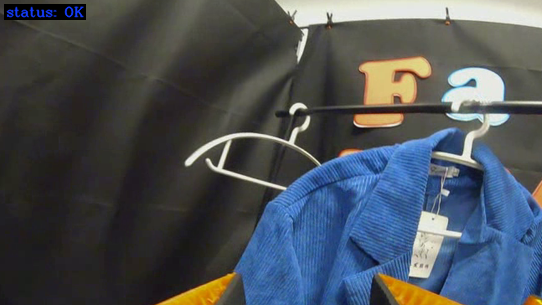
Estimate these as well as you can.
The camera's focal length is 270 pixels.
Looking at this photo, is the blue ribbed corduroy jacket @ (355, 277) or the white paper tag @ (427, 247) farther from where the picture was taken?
the white paper tag
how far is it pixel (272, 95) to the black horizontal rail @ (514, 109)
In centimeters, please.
86.6 centimeters
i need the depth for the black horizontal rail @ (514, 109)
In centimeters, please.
20.9 centimeters
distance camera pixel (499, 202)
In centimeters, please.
20.8 centimeters
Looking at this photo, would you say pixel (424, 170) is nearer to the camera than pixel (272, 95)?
yes
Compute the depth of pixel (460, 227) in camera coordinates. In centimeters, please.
25.1 centimeters
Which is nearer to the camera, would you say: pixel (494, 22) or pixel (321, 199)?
pixel (321, 199)
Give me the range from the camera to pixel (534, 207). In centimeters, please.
21.0 centimeters
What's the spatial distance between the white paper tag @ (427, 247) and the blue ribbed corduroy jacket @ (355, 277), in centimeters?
11.6 centimeters
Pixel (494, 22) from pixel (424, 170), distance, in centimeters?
101.7 centimeters
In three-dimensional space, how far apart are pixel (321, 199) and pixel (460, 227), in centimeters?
18.2 centimeters
